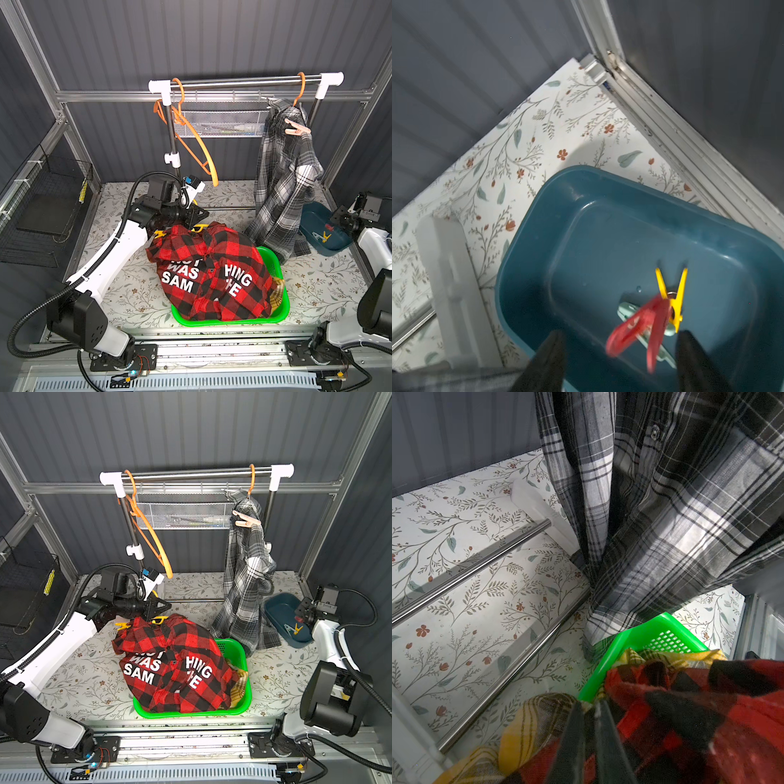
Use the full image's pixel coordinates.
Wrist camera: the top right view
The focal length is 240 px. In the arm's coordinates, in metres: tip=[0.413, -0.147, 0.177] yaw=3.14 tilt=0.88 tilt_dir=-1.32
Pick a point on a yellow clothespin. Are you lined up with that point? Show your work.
Yellow clothespin: at (675, 302)
Going straight down, the gripper lands at: (667, 326)
Error right in the picture ≈ 0.006 m
Error up in the picture ≈ 0.020 m
Picture right, in the arm's axes = (cos(yaw), sin(yaw)) = (cos(3.14), sin(3.14)) = (-1.000, 0.002)
Picture up, in the arm's axes = (-sin(yaw), cos(yaw)) = (-0.002, -1.000)
Move = error right × picture right + error up × picture up = 0.006 × (-1.000, 0.002) + 0.020 × (-0.002, -1.000) = (-0.006, -0.020) m
New position = tip + move = (0.413, -0.147) + (-0.006, -0.020) = (0.407, -0.167) m
Distance to move = √((-0.006)² + (-0.020)²) = 0.021 m
Lined up (within 0.02 m)? 0.021 ≥ 0.02, so no
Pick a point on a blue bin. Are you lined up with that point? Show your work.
Blue bin: at (529, 222)
Going straight down, the gripper lands at: (667, 326)
Error right in the picture ≈ -0.131 m
Error up in the picture ≈ 0.091 m
Picture right, in the arm's axes = (cos(yaw), sin(yaw)) = (cos(3.14), sin(3.14)) = (-1.000, 0.002)
Picture up, in the arm's axes = (-sin(yaw), cos(yaw)) = (-0.002, -1.000)
Move = error right × picture right + error up × picture up = -0.131 × (-1.000, 0.002) + 0.091 × (-0.002, -1.000) = (0.131, -0.091) m
New position = tip + move = (0.413, -0.147) + (0.131, -0.091) = (0.544, -0.238) m
Distance to move = √(0.131² + (-0.091)²) = 0.160 m
Lined up (within 0.02 m)? 0.160 ≥ 0.02, so no
